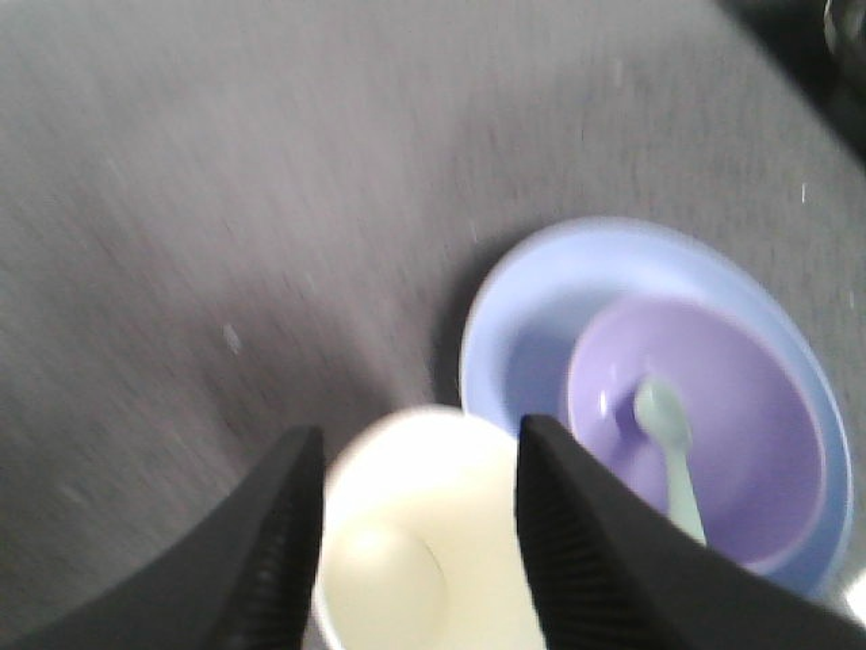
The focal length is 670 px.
What is the lateral distance, with direction, from the gripper tips to the bowl at [755, 454]?

Right: 17.6 centimetres.

How far ahead of your fingertips is the bowl at [755, 454], counting only the way the gripper faces?

19.2 centimetres.

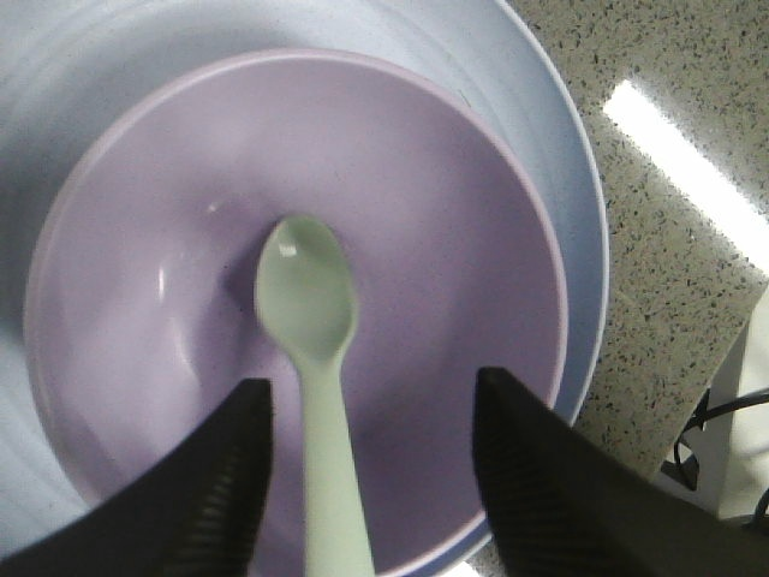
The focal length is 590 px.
What is the lateral distance, with direction, from the gripper tips to the spoon at [305, 303]?

Left: 1.9 centimetres.

How far ahead of your fingertips is the spoon at [305, 303], counting only the way the gripper faces?

5.5 centimetres.

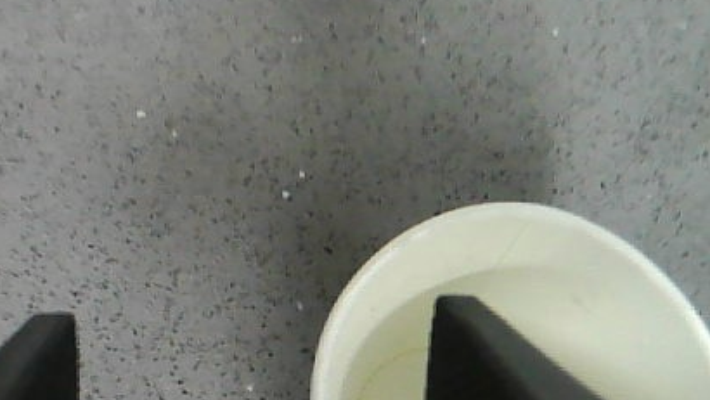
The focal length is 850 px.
What is the lateral distance, with direction, from the gripper tips to the cup at [570, 284]?

Right: 7.9 centimetres.

How far ahead of your fingertips is the cup at [570, 284], counting only the way the gripper faces?

8.2 centimetres.

